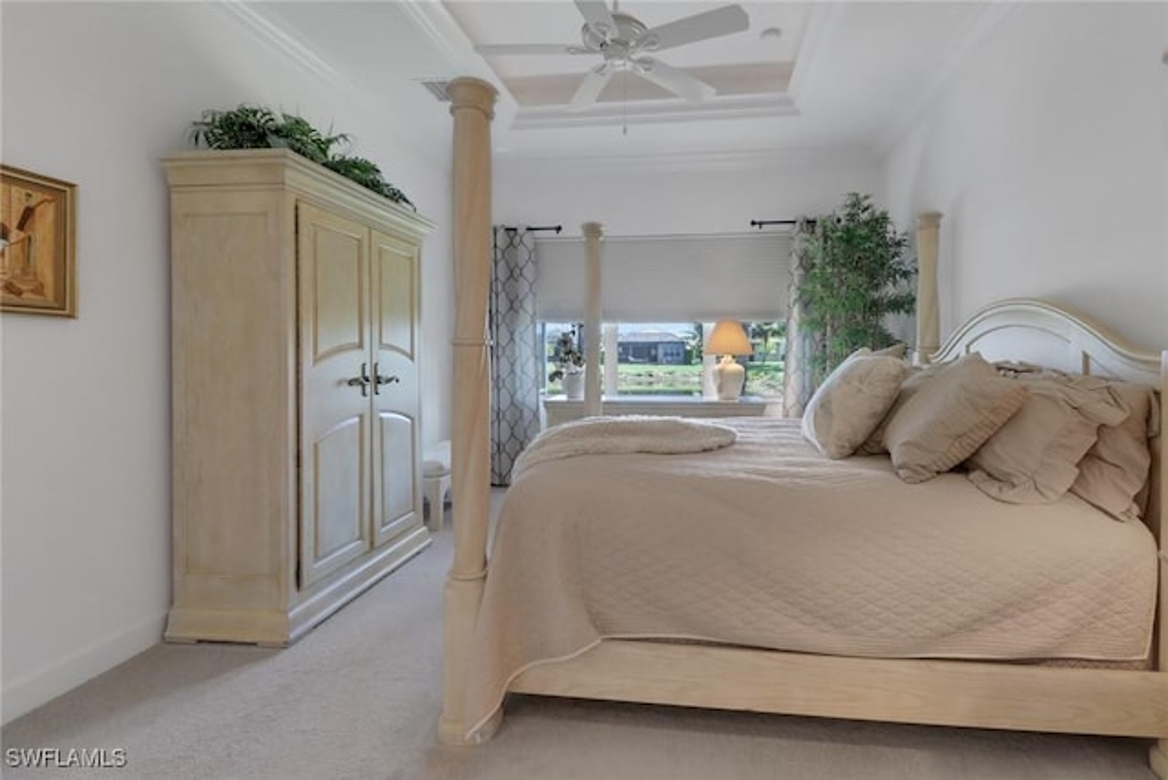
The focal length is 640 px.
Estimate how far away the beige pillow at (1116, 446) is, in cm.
170.9
